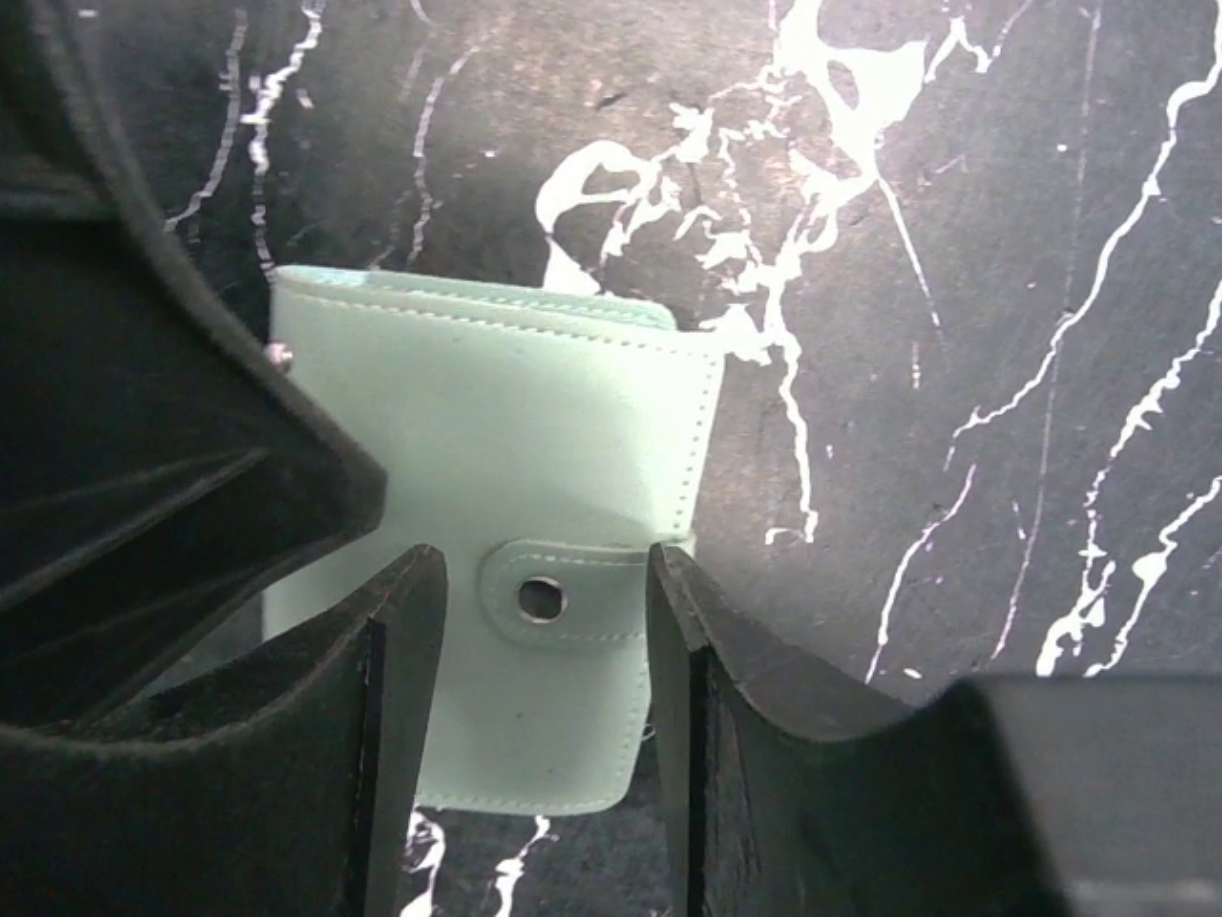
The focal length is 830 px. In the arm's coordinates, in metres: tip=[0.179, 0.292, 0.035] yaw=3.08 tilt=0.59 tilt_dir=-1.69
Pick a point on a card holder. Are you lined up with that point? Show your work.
Card holder: pixel (524, 400)
Spot straight below the gripper: (540, 553)
Error right in the picture ~ -0.003 m
Error up in the picture ~ 0.029 m
Picture right, in the arm's axes = (cos(yaw), sin(yaw)) = (cos(3.08), sin(3.08)) = (-0.998, 0.062)
Picture up, in the arm's axes = (-sin(yaw), cos(yaw)) = (-0.062, -0.998)
Move = error right * picture right + error up * picture up = -0.003 * (-0.998, 0.062) + 0.029 * (-0.062, -0.998) = (0.001, -0.029) m
Goal = tip + move = (0.179, 0.292) + (0.001, -0.029) = (0.180, 0.263) m
Distance to move = sqrt(0.001**2 + (-0.029)**2) = 0.029 m
Lined up (within 0.02 m)? 0.029 >= 0.02, so no
